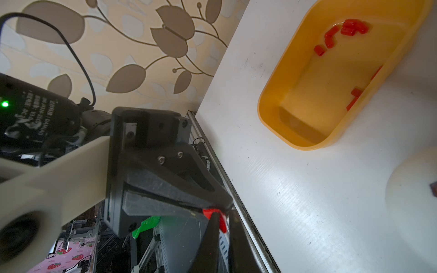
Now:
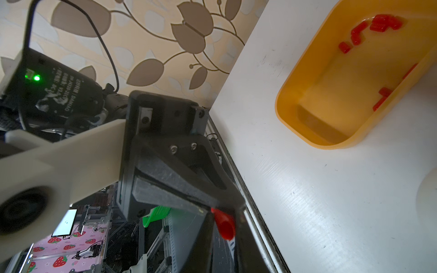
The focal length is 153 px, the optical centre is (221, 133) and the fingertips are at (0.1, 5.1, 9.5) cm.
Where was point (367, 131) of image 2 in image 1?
[342, 130]
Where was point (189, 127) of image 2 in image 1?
[174, 137]
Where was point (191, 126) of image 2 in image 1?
[176, 136]
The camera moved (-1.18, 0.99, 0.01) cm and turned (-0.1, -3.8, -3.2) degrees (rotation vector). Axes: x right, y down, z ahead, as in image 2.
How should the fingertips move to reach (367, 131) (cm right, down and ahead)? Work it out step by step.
Match in image 1: (342, 130)
Lens distortion: small
Corrected for the turn = (342, 130) rotated by (0.1, 3.8, 3.2) degrees = (359, 137)
Parallax in x = 359 - 367 = -8 px, too small to triangulate
Depth ≈ 23.0 cm
Right of the camera = (x - centre x) · depth / focal length = (367 - 221) · 23.0 / 153 = 21.9 cm
Down from the camera = (y - centre y) · depth / focal length = (131 - 133) · 23.0 / 153 = -0.3 cm
From the fingertips = (right, down, depth) - fingertips = (21.9, -0.3, 23.0) - (0.1, 5.1, 9.5) = (21.8, -5.4, 13.5) cm
Is that point where the fingertips would close? no
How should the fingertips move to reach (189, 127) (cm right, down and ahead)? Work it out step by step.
Match in image 1: (174, 137)
Lens distortion: small
Corrected for the turn = (174, 137) rotated by (0.1, 3.8, 3.2) degrees = (185, 134)
Parallax in y = 134 - 127 = 7 px, too small to triangulate
Depth ≈ 15.5 cm
Right of the camera = (x - centre x) · depth / focal length = (189 - 221) · 15.5 / 153 = -3.2 cm
Down from the camera = (y - centre y) · depth / focal length = (127 - 133) · 15.5 / 153 = -0.6 cm
From the fingertips = (right, down, depth) - fingertips = (-3.2, -0.6, 15.5) - (0.1, 5.1, 9.5) = (-3.3, -5.7, 6.0) cm
Is that point where the fingertips would close? no
